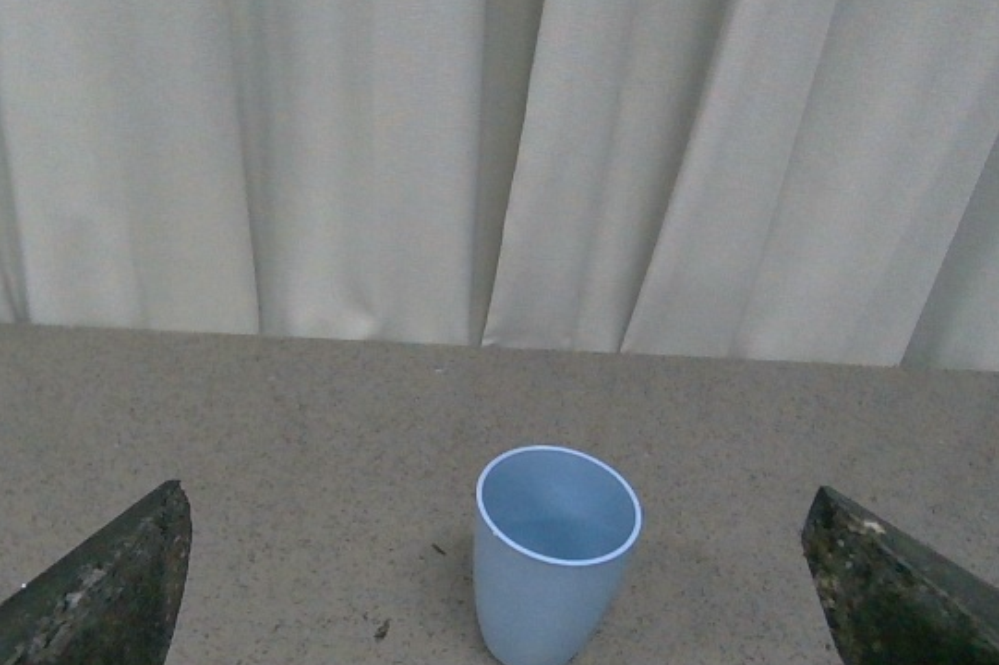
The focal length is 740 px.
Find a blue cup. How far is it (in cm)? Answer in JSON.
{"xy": [558, 527], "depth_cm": 40.4}
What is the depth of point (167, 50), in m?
0.526
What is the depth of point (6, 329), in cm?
63.9
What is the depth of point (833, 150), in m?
0.578
